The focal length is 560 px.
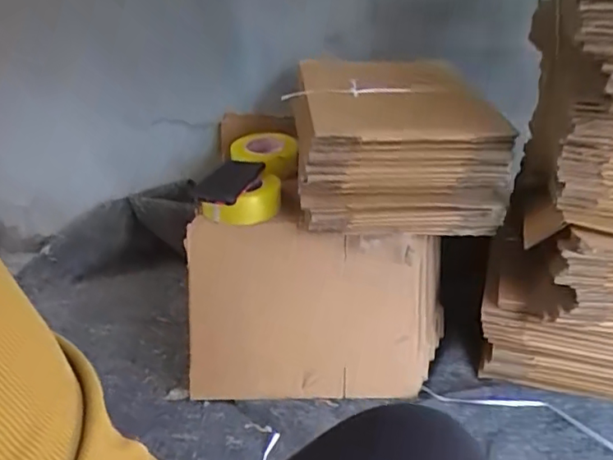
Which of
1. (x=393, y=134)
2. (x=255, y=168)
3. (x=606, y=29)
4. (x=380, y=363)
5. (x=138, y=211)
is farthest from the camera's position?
(x=138, y=211)

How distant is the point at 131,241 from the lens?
1.275 meters

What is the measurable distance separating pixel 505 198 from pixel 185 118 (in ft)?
2.441

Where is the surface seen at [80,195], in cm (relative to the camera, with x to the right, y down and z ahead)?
(-54.2, -8.2, 135.0)

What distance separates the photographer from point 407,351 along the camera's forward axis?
2.821 feet

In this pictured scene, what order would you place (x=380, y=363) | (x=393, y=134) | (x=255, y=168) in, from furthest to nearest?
(x=255, y=168)
(x=380, y=363)
(x=393, y=134)

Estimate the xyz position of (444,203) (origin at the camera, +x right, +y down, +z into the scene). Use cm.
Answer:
(21.0, -4.1, 86.1)

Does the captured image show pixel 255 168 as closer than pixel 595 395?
No

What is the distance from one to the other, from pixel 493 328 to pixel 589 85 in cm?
39.2

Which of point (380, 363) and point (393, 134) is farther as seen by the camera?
point (380, 363)

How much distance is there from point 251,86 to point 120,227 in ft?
1.477

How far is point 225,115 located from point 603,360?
0.862 metres

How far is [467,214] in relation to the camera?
85.7 centimetres

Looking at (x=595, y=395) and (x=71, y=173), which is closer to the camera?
(x=595, y=395)

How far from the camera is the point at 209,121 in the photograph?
1279mm

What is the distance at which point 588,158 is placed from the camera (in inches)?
29.21

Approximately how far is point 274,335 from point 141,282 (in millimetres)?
408

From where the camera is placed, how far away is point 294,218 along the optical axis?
1.008m

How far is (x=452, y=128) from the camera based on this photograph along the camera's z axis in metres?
0.846

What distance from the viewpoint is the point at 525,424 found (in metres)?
0.887

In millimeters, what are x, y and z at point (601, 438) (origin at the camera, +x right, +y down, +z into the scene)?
(450, 317, 860)

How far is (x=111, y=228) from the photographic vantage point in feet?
4.282

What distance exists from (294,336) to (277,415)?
133 mm
